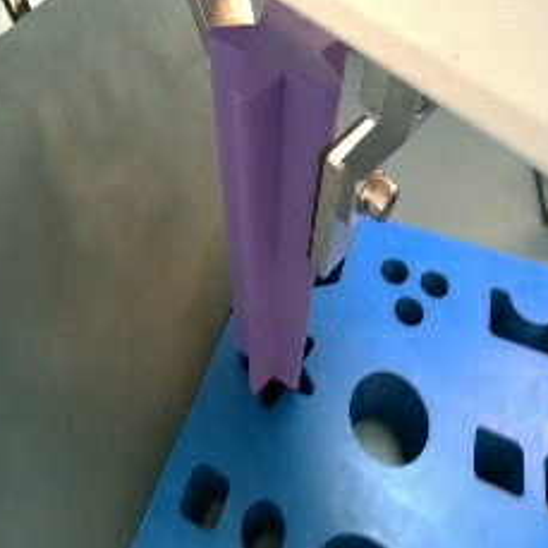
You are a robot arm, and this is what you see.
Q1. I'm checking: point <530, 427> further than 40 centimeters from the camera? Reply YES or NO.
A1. NO

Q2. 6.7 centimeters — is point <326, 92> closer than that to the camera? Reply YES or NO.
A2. NO

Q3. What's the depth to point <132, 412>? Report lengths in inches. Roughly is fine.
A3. 9 inches

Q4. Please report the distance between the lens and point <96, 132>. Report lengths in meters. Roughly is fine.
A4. 0.25 meters

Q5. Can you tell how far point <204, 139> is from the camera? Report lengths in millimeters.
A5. 326 millimeters

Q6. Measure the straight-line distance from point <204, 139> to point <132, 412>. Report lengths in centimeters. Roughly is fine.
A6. 18 centimeters

